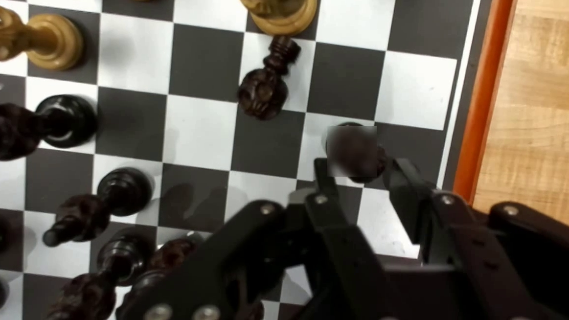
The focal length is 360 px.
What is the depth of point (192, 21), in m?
0.198
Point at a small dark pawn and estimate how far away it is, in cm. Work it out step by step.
Pixel: (262, 90)
Endpoints: (251, 116), (288, 37)
Size in the image = sqrt((288 - 251)^2 + (116 - 37)^2) = 87 px
Real size: about 4.5 cm
Depth = focal length * real size / size in the image = 360 * 4.5 / 87 = 18.6 cm
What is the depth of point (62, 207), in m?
0.161
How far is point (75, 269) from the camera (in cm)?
21.9
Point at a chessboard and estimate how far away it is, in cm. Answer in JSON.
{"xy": [384, 67], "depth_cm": 20.1}
